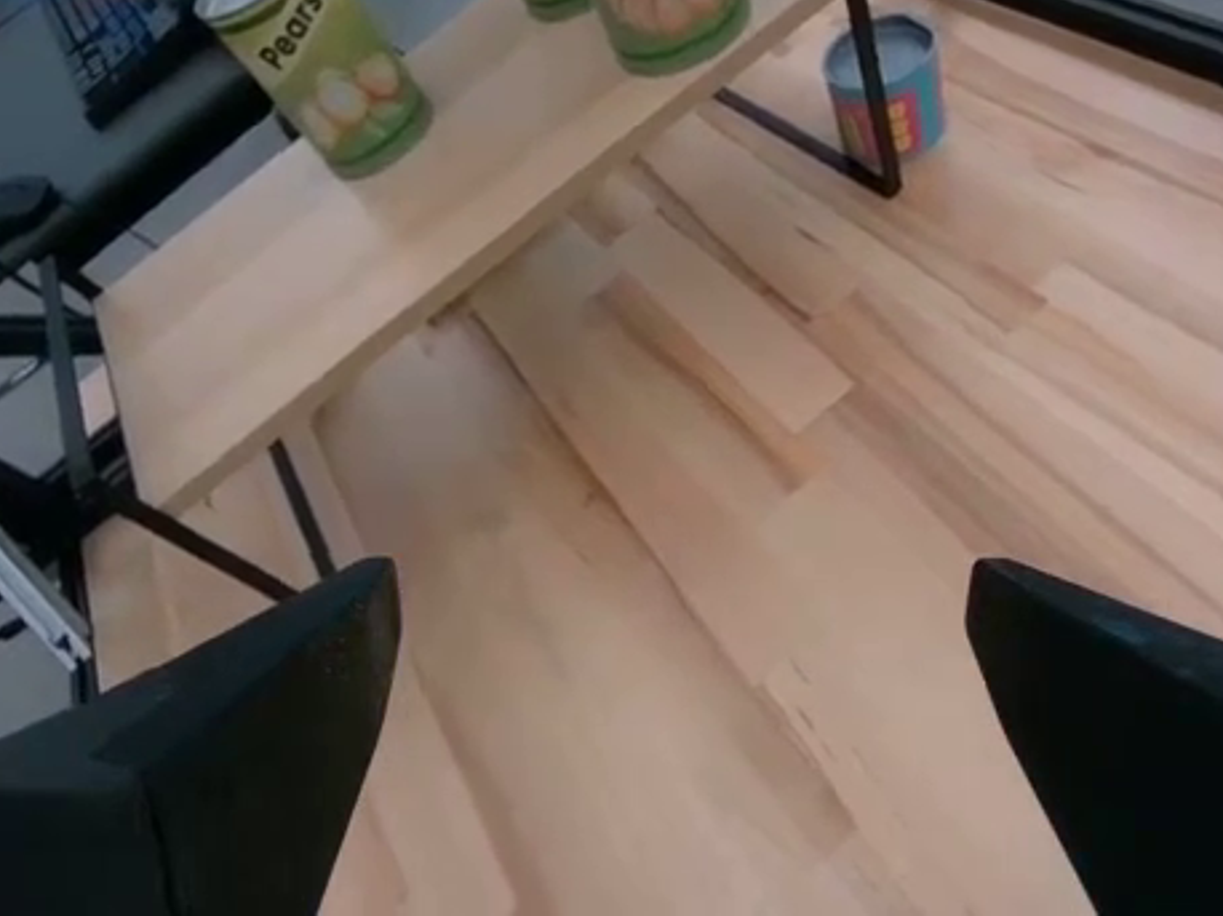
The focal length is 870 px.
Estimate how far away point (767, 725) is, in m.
0.373
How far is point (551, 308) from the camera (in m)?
0.565
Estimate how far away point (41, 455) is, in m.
0.639
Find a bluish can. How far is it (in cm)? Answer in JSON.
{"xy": [909, 65], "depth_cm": 47.1}
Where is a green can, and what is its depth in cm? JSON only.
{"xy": [281, 6], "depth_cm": 37.6}
